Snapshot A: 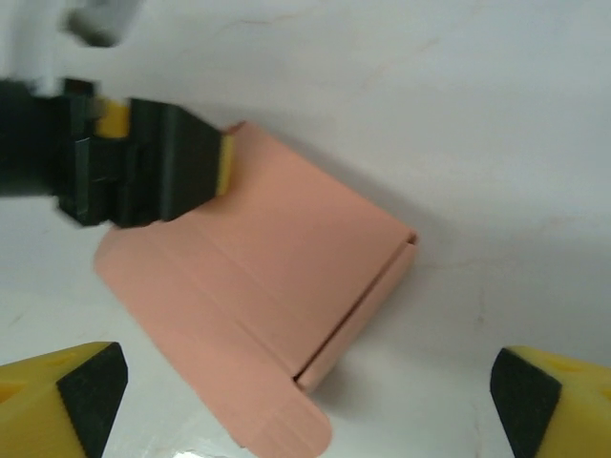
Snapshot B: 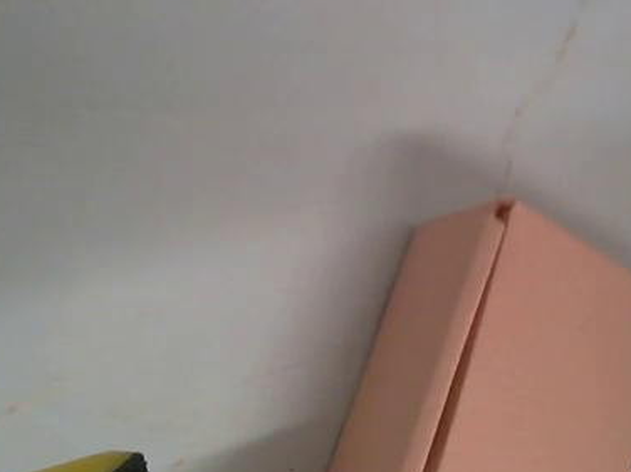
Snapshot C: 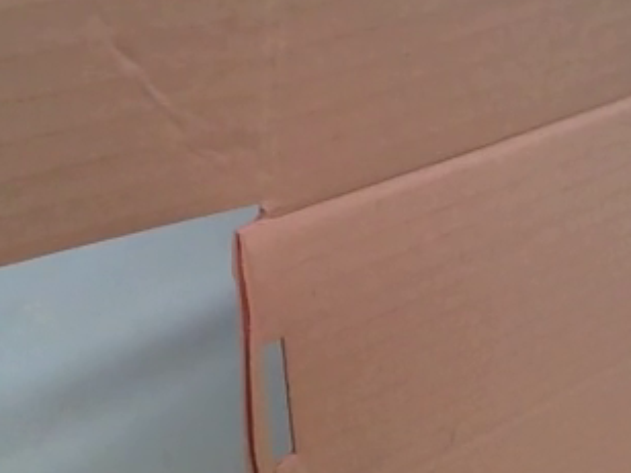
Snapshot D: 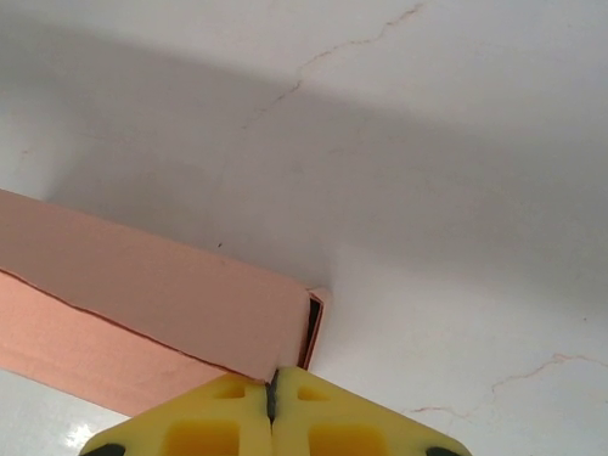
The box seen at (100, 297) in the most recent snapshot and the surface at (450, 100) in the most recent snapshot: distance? 17.9 centimetres
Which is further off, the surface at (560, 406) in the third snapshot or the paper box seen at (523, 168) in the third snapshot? Farther: the surface at (560, 406) in the third snapshot
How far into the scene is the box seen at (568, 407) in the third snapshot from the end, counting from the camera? 17.5 centimetres.
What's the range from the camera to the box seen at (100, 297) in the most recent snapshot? I'd say 9.7 centimetres.
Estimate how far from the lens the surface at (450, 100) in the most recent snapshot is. Around 22.0 centimetres.
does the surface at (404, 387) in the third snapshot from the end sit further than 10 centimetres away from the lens yep
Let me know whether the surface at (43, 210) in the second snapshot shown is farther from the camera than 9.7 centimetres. yep
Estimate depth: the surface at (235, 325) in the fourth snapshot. Estimated at 9.8 centimetres.
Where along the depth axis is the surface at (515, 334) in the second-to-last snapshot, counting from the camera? Maybe 11.8 centimetres.
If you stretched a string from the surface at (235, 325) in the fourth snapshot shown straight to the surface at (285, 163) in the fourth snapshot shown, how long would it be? I'd say 13.5 centimetres.
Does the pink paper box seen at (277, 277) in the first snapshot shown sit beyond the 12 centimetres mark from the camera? yep
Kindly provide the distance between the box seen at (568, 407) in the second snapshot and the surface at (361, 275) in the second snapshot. It comes to 7.0 centimetres.
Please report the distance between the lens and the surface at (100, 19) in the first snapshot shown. Depth: 18.3 centimetres.
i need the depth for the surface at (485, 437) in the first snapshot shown 19.9 centimetres, roughly.
